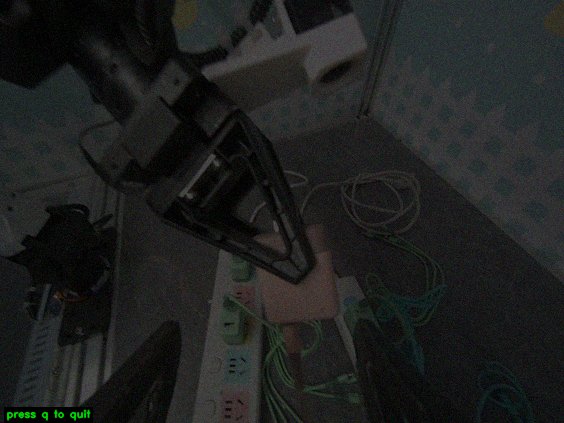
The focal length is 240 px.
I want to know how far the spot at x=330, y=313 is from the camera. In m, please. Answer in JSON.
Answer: {"result_m": 0.125}
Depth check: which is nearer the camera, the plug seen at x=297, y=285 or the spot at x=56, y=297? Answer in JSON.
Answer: {"result": "plug seen at x=297, y=285"}
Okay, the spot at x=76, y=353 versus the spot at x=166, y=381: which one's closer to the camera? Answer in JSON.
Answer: {"result": "spot at x=166, y=381"}
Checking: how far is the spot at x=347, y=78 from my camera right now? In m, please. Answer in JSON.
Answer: {"result_m": 0.141}
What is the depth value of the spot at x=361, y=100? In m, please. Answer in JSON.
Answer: {"result_m": 0.760}
